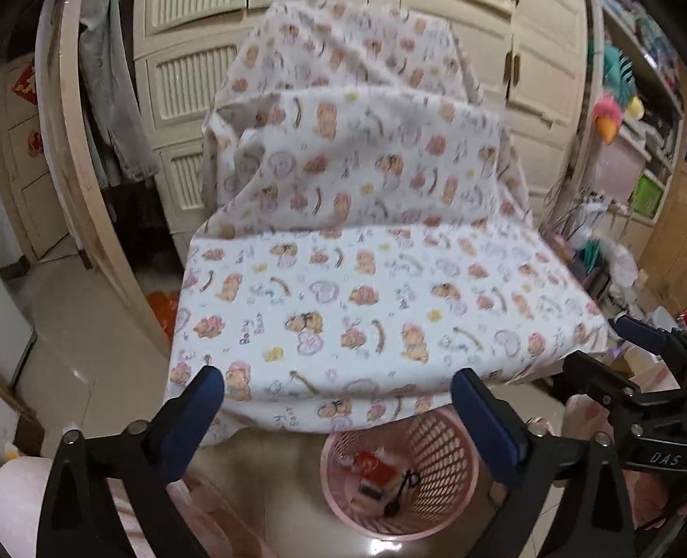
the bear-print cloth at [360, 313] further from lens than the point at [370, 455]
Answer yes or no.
no
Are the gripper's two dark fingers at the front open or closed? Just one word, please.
Open
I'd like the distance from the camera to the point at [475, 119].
about 0.315 m
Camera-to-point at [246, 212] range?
about 0.348 m
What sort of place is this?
A cluttered room in a home
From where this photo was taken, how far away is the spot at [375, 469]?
about 0.485 m
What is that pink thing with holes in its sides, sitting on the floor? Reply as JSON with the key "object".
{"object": "basket"}
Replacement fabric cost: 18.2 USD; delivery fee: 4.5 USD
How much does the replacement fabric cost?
The replacement fabric costs 18.2 USD.
